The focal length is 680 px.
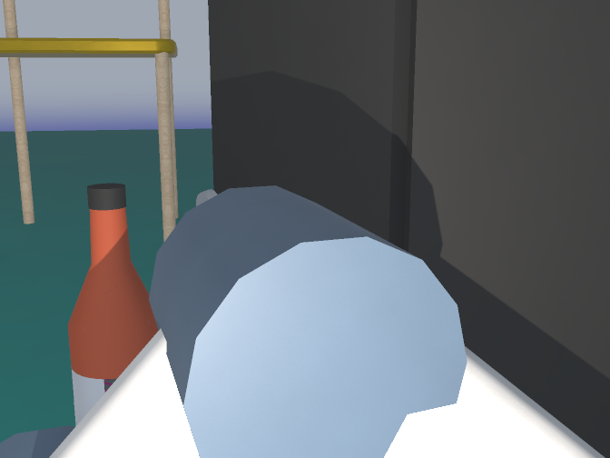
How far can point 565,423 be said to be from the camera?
495mm

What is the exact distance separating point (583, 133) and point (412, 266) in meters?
0.256

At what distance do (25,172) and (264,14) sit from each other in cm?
145.3

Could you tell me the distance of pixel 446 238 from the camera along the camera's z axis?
448 millimetres

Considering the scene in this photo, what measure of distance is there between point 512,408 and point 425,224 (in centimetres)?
18.1

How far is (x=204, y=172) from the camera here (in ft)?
9.069

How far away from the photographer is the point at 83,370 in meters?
0.553

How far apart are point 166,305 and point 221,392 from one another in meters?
0.067

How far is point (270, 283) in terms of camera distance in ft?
0.764

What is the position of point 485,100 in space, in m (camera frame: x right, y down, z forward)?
(0.114, -0.081, 0.432)

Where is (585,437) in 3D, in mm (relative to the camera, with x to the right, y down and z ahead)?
(206, 153, 500)

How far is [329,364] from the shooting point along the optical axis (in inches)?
9.72

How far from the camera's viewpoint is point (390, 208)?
44.0 centimetres

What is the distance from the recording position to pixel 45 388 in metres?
0.867

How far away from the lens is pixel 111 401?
0.282m

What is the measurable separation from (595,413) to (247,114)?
34.8 centimetres

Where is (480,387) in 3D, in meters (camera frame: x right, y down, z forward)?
(0.072, 0.065, 0.279)
